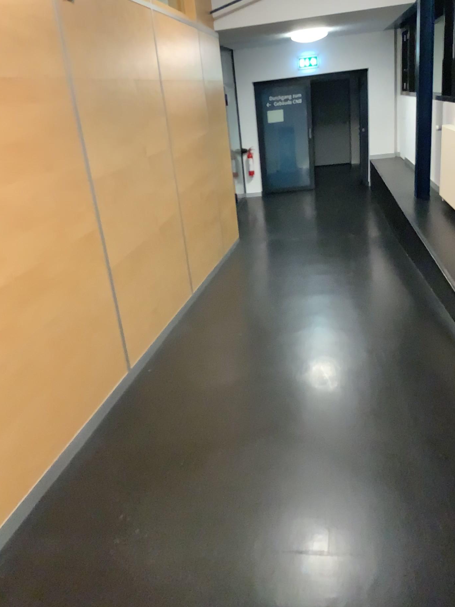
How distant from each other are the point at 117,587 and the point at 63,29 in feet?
7.86

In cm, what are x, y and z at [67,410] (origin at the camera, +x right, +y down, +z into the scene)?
(-74, 50, 247)

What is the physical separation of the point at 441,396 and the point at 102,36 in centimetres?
270

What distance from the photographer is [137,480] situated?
225 cm

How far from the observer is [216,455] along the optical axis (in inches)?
93.6

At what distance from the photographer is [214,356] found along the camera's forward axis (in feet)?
11.5

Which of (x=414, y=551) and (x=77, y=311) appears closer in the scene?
(x=414, y=551)

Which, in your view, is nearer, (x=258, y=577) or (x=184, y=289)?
(x=258, y=577)

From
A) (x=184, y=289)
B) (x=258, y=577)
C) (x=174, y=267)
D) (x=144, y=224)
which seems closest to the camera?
(x=258, y=577)

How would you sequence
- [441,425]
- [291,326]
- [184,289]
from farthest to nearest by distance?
1. [184,289]
2. [291,326]
3. [441,425]

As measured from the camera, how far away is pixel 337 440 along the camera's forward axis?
2.40m

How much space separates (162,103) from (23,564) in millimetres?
3321

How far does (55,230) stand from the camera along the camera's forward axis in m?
2.38

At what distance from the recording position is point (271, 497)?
2.06 meters

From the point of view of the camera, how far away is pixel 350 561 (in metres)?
1.71

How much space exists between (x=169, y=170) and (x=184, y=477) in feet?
8.78

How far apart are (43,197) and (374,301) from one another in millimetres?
2790

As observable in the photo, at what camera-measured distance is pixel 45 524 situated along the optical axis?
203 centimetres

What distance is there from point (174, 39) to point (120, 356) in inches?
118

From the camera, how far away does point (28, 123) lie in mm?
2189

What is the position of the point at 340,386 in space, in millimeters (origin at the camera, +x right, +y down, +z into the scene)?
(617, 451, 2905)

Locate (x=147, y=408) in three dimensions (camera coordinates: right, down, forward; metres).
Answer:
(-0.43, 0.57, 2.88)

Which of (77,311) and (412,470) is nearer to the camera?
(412,470)
